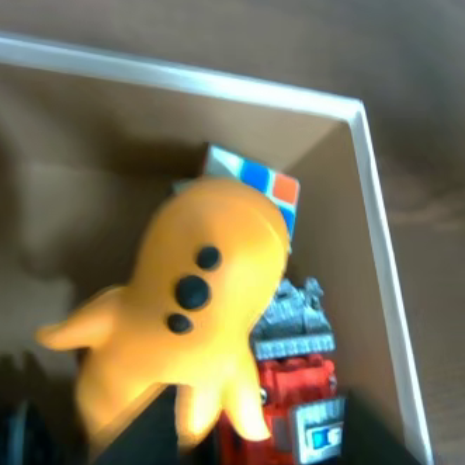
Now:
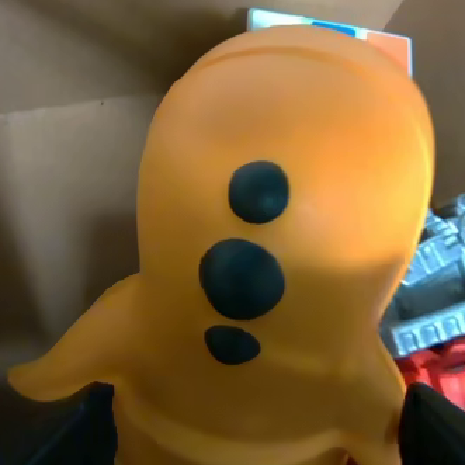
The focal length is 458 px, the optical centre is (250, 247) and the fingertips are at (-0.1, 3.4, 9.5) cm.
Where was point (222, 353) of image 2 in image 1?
[174, 327]
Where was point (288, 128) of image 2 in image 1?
[225, 234]
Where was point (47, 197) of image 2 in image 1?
[47, 223]
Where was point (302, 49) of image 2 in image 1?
[233, 198]
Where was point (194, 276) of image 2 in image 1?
[168, 287]
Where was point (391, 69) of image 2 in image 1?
[273, 213]
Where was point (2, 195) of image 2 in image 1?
[18, 216]
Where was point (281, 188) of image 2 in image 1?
[213, 258]
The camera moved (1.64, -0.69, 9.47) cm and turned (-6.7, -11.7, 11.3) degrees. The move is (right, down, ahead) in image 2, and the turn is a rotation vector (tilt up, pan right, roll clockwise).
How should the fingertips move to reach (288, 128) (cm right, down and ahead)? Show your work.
Match in image 1: (225, 234)
Lens distortion: small
Corrected for the turn = (225, 234) rotated by (6.7, 11.7, -11.3) degrees = (311, 176)
Disparity in y = 176 - 128 = 48 px
Pixels from centre = 176 - 247 = -71 px
Depth = (focal length × move down - pixels from centre × move ahead) / disparity = (458 × (-0.69) - (-71) × 9.47) / 48 = (-316.02 - (-672.37)) / 48 = 356.35 / 48 = 7.4 cm
Right of the camera = (x - centre x) × depth / focal length = (288 - 250) × 7.4 / 458 = 0.6 cm
Down from the camera = (y - centre y) × depth / focal length = (128 - 247) × 7.4 / 458 = -1.9 cm
Offset = (right, down, depth) - fingertips = (0.6, -1.9, 7.4) - (-0.1, 3.4, 9.5) = (0.7, -5.3, -2.1) cm
Between the fingers? no
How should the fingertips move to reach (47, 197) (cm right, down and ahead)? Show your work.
Match in image 1: (47, 223)
Lens distortion: small
Corrected for the turn = (47, 223) rotated by (6.7, 11.7, -11.3) degrees = (144, 202)
Disparity in x = 144 - 47 = 97 px
Pixels from centre = 144 - 250 = -106 px
Depth = (focal length × move right - pixels from centre × move ahead) / disparity = (458 × 1.64 - (-106) × 9.47) / 97 = (751.12 - (-1003.82)) / 97 = 1754.94 / 97 = 18.1 cm
Right of the camera = (x - centre x) × depth / focal length = (47 - 250) × 18.1 / 458 = -8.0 cm
Down from the camera = (y - centre y) × depth / focal length = (197 - 247) × 18.1 / 458 = -2.0 cm
Offset = (right, down, depth) - fingertips = (-8.0, -2.0, 18.1) - (-0.1, 3.4, 9.5) = (-7.9, -5.4, 8.6) cm
Between the fingers? no
